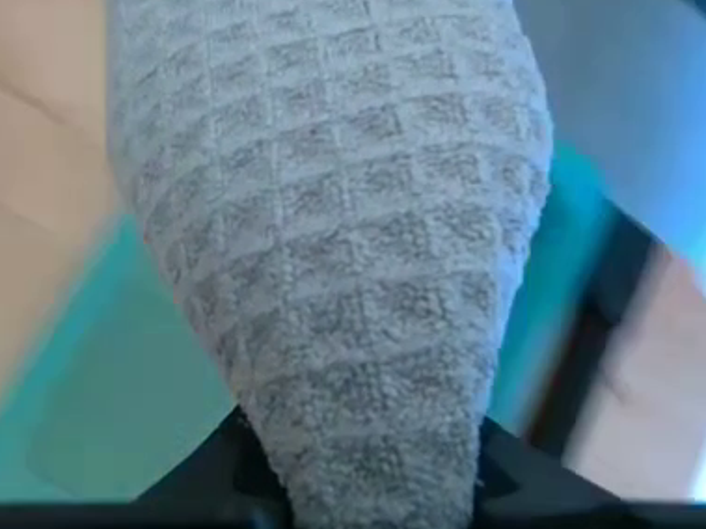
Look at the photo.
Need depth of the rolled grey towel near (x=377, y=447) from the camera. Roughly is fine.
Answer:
The z-distance from the camera to the rolled grey towel near (x=377, y=447) is 64 mm.
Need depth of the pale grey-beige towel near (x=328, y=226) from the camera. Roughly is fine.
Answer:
The z-distance from the camera to the pale grey-beige towel near (x=328, y=226) is 70 mm.
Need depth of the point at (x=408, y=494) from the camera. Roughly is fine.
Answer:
The z-distance from the camera to the point at (x=408, y=494) is 64 mm.
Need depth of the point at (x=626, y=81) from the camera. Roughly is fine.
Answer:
The z-distance from the camera to the point at (x=626, y=81) is 424 mm.
